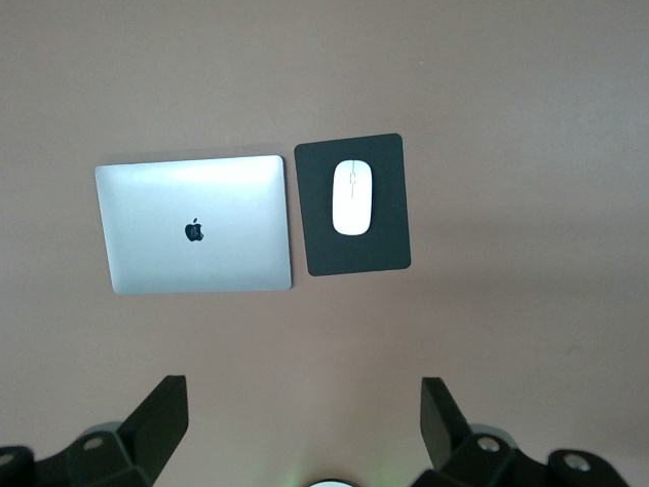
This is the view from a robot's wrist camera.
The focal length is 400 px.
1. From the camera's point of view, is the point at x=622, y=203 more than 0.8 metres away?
No.
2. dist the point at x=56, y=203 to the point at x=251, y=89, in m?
0.372 metres or so.
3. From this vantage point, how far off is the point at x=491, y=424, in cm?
Roughly 66.3 centimetres from the viewpoint.
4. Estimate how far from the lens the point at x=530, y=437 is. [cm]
66.2 centimetres, roughly.
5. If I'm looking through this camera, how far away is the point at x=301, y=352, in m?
0.666 metres from the camera.
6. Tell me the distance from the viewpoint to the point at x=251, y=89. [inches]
It's 23.7 inches away.
